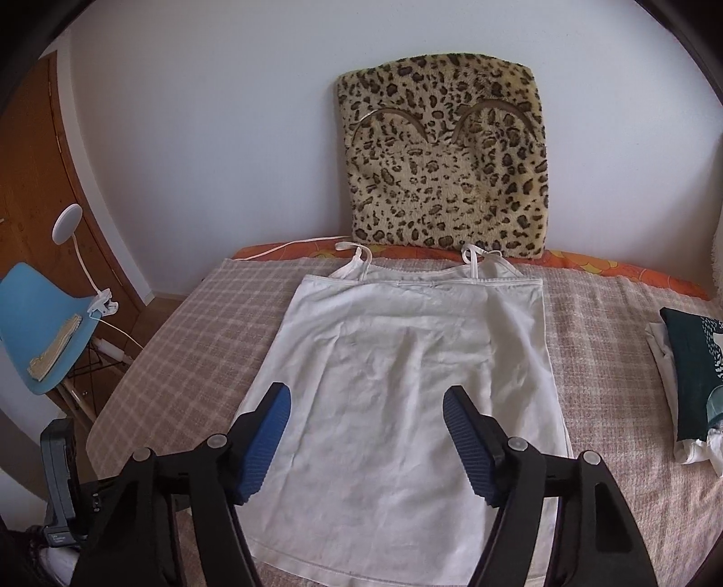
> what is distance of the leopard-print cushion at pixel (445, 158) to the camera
40.1 centimetres
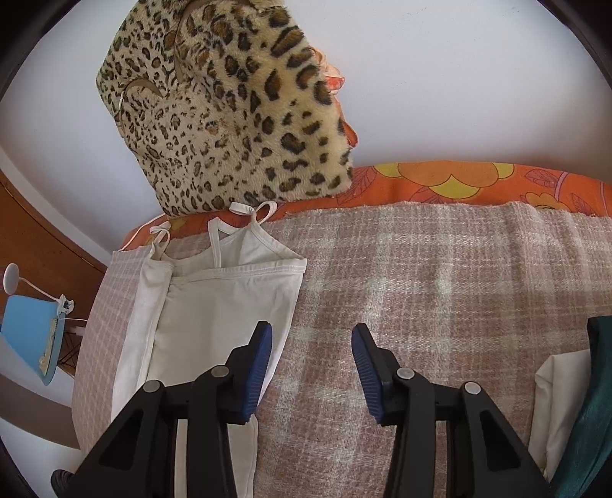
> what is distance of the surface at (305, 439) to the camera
12.2 centimetres
